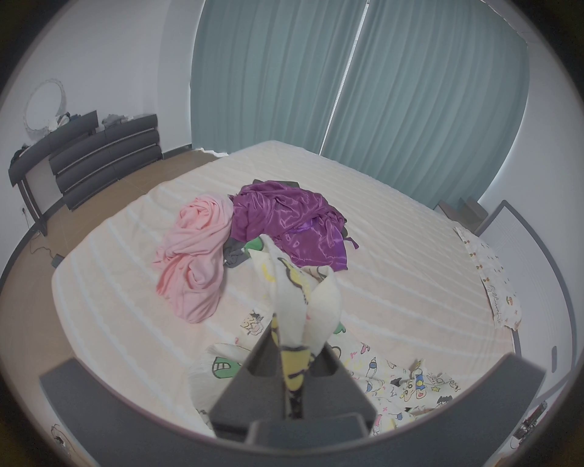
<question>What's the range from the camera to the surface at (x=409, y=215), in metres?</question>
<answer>The estimated depth of the surface at (x=409, y=215) from the camera is 0.741 metres.</answer>
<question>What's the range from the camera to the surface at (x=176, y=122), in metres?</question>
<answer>The estimated depth of the surface at (x=176, y=122) from the camera is 1.351 metres.</answer>
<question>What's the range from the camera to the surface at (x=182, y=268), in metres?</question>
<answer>The estimated depth of the surface at (x=182, y=268) from the camera is 0.230 metres.</answer>
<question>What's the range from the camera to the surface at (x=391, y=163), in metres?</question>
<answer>The estimated depth of the surface at (x=391, y=163) from the camera is 1.157 metres.</answer>
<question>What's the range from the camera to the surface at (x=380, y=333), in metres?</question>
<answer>The estimated depth of the surface at (x=380, y=333) from the camera is 0.282 metres.</answer>
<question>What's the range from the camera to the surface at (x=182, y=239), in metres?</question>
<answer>The estimated depth of the surface at (x=182, y=239) from the camera is 0.253 metres.</answer>
